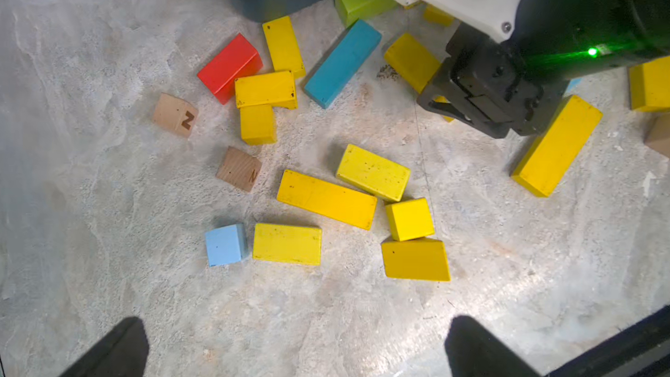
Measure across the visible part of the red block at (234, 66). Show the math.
Real size ≈ 5.8 cm
Edge pixels: (210, 90), (254, 47)
Size in the image = √((254 − 210)² + (90 − 47)²) = 62 px
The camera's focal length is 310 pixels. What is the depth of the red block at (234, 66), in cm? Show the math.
Distance from the camera = focal length × real size / size in the image = 310 × 5.8 / 62 = 29.0 cm
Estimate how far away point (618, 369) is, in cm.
25.0
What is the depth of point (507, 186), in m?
0.285
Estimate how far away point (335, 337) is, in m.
0.274
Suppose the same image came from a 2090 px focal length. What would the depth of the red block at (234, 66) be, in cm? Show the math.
Distance from the camera = focal length × real size / size in the image = 2090 × 5.8 / 62 = 195.5 cm
